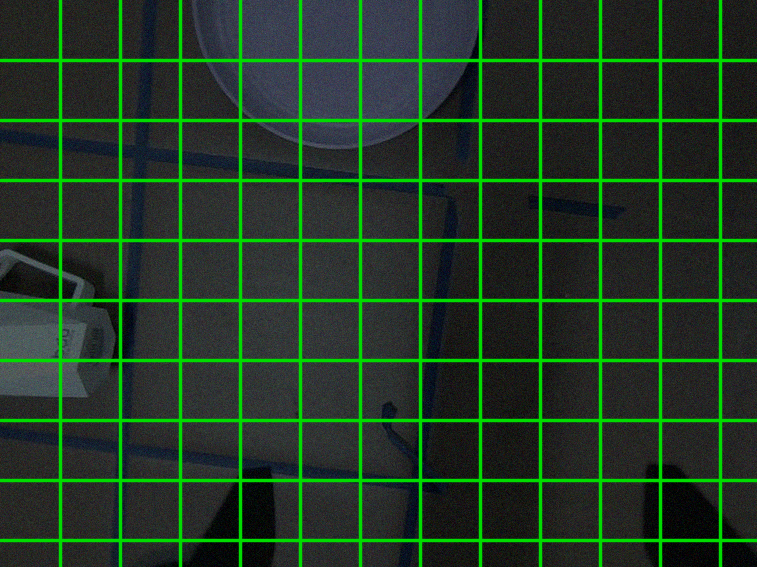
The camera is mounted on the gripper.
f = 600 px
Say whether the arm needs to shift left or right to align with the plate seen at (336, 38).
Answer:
left
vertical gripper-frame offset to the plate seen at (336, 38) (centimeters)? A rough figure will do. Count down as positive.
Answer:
-19
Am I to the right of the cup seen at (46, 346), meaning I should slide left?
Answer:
Yes.
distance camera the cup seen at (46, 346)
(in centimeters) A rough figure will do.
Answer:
42
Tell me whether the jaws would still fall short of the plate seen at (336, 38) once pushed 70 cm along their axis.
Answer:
No.
